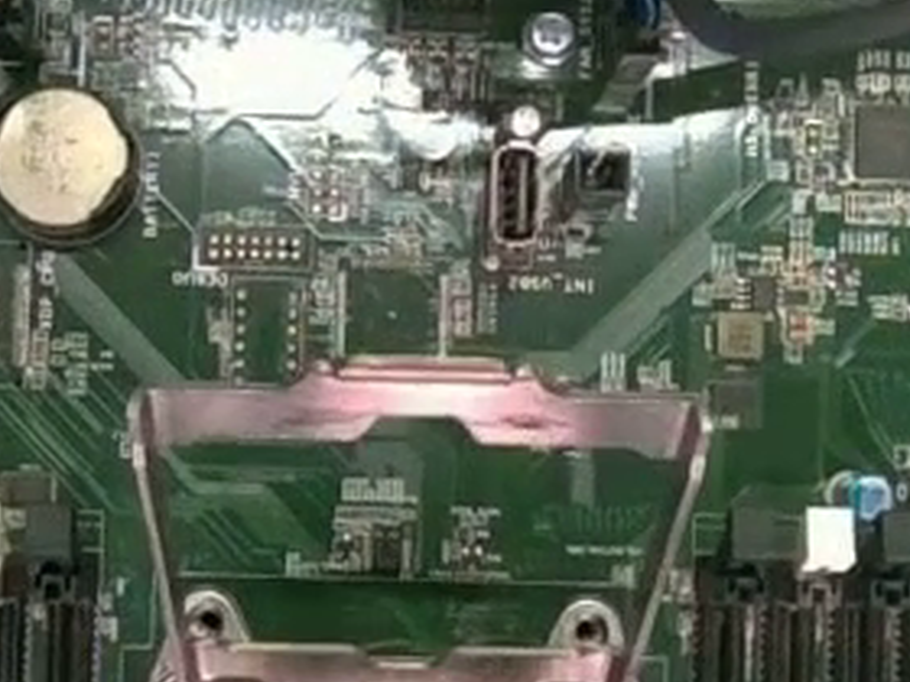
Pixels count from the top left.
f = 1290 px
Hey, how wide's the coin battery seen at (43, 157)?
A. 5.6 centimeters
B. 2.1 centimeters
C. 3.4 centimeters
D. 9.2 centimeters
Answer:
B
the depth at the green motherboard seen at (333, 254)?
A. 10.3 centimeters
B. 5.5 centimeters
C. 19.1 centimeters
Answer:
C
